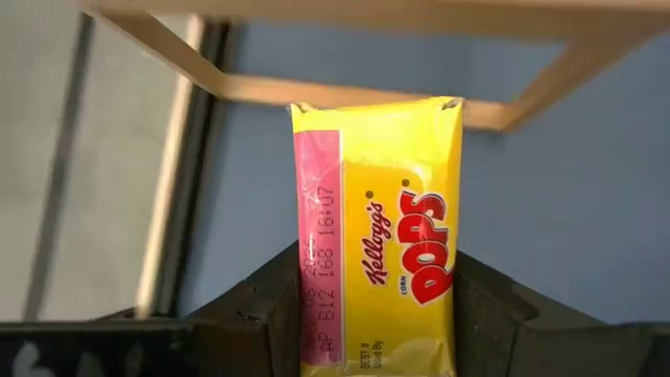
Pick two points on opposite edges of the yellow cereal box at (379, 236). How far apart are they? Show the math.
Physical size ~ 3.6 cm
Opposite edges: (299, 237), (455, 236)
Size in the image = sqrt((455 - 299)**2 + (237 - 236)**2) = 156 px
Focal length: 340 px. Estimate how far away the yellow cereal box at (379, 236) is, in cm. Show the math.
Depth = focal length * physical size / size in the image = 340 * 3.6 / 156 = 7.8 cm
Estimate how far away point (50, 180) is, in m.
1.38
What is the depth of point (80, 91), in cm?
137.7
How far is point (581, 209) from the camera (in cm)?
26.6
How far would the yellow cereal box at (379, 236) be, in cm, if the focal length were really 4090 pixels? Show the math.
Depth = focal length * physical size / size in the image = 4090 * 3.6 / 156 = 94.4 cm
